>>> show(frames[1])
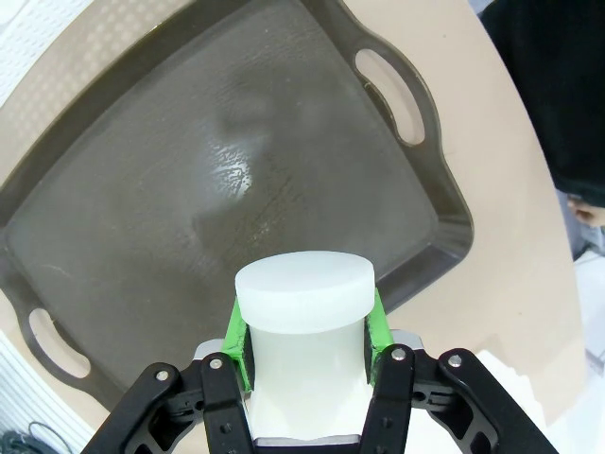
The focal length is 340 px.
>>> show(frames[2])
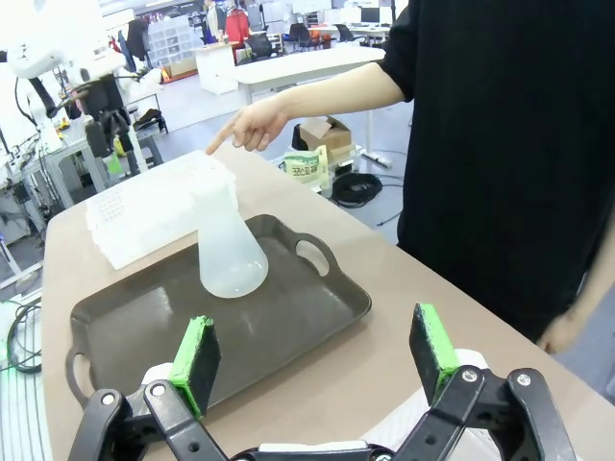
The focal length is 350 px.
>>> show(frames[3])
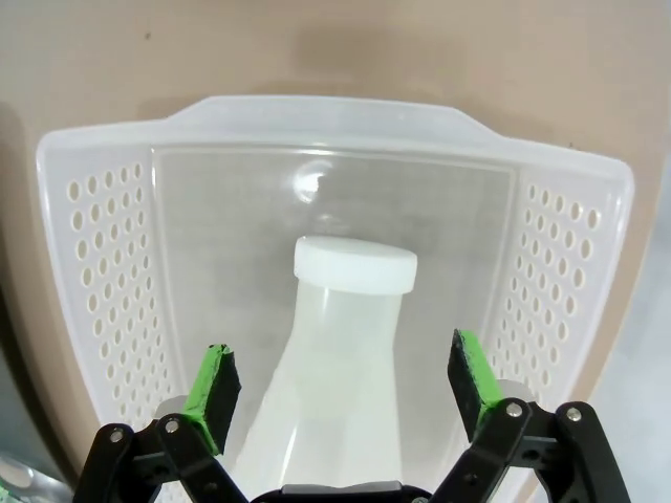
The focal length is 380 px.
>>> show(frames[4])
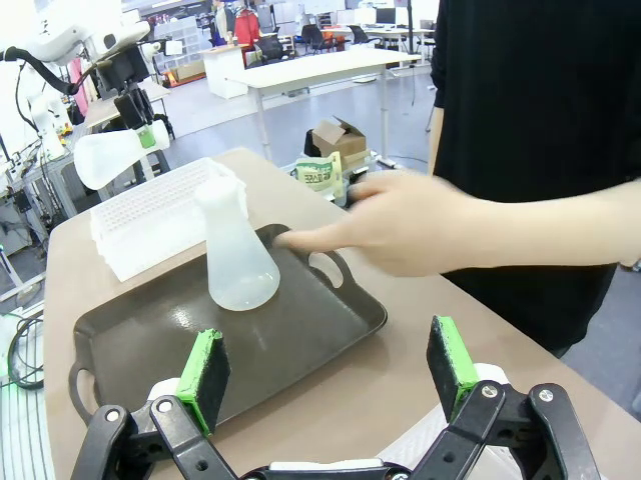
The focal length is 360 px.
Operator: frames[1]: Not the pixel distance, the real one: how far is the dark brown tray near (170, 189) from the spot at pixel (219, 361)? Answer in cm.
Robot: 18.4 centimetres.
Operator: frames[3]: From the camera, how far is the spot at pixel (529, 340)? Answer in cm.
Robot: 16.3 centimetres.
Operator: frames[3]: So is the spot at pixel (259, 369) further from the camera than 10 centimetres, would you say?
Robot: Yes.
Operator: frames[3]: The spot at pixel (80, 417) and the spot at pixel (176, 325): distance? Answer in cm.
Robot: 15.6 centimetres.
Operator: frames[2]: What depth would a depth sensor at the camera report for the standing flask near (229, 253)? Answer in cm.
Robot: 44.9 centimetres.
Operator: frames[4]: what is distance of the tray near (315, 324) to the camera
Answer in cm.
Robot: 45.8 centimetres.
